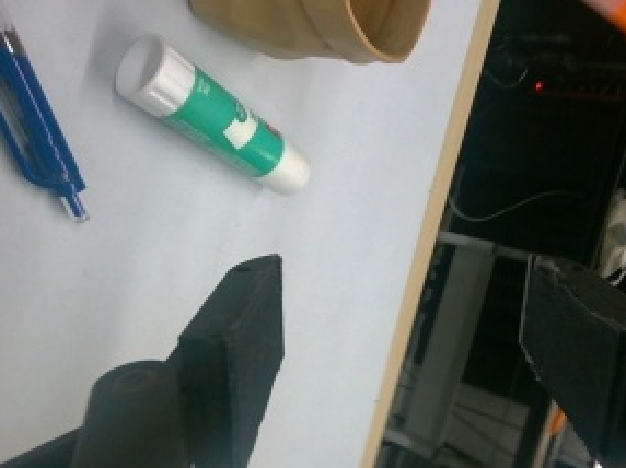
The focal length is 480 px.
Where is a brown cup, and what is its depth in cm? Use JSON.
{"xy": [325, 27], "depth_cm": 16.5}
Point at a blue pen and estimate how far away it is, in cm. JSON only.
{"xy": [18, 99], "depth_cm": 14.0}
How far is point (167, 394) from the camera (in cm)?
6.5
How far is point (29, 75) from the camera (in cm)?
14.0
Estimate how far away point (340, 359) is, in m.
0.368
